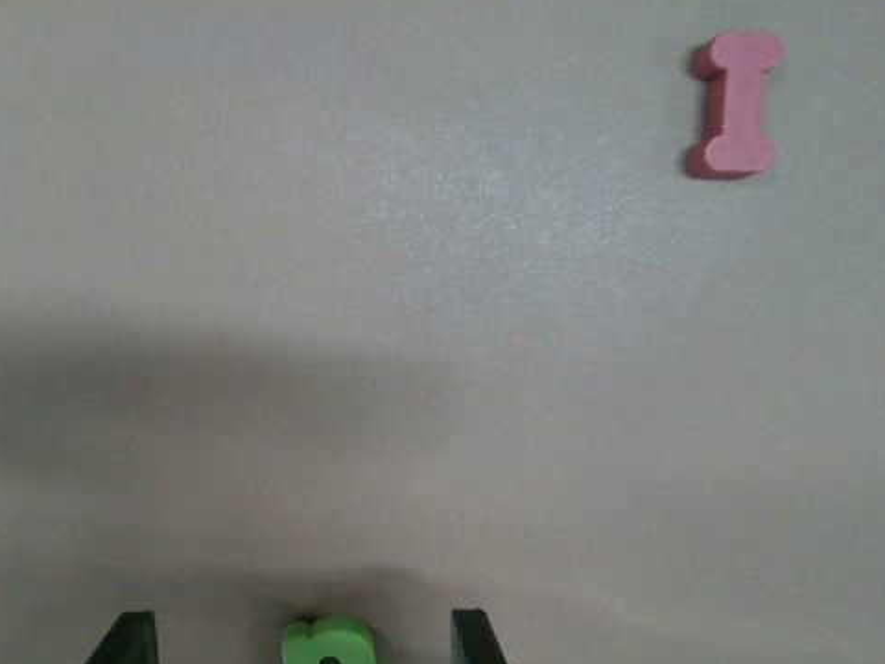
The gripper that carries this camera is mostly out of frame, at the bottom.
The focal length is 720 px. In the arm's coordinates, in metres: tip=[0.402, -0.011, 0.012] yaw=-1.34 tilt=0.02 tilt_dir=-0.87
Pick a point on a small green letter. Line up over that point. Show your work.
Small green letter: pixel (330, 635)
Spot straight below the gripper: (306, 601)
Error right in the image ≈ 0.006 m
Error up in the image ≈ -0.005 m
Image right, in the arm's axes = (cos(yaw), sin(yaw)) = (cos(-1.34), sin(-1.34)) = (0.229, -0.973)
Image up, in the arm's axes = (-sin(yaw), cos(yaw)) = (0.973, 0.229)
Move = error right × image right + error up × image up = 0.006 × (0.229, -0.973) + (-0.005) × (0.973, 0.229) = (-0.003, -0.007) m
Target = tip + move = (0.402, -0.011) + (-0.003, -0.007) = (0.399, -0.018) m
Distance to move = √((-0.003)² + (-0.007)²) = 0.008 m
Lined up to begin with (within 0.02 m)? 0.008 < 0.02, so yes
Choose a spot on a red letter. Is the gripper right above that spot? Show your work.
Red letter: pixel (734, 104)
Spot straight below the gripper: (306, 601)
Error right in the image ≈ 0.102 m
Error up in the image ≈ 0.122 m
Image right, in the arm's axes = (cos(yaw), sin(yaw)) = (cos(-1.34), sin(-1.34)) = (0.229, -0.973)
Image up, in the arm's axes = (-sin(yaw), cos(yaw)) = (0.973, 0.229)
Move = error right × image right + error up × image up = 0.102 × (0.229, -0.973) + 0.122 × (0.973, 0.229) = (0.142, -0.071) m
Target = tip + move = (0.402, -0.011) + (0.142, -0.071) = (0.544, -0.082) m
Distance to move = √(0.142² + (-0.071)²) = 0.159 m
Lined up (within 0.02 m)? 0.159 ≥ 0.02, so no
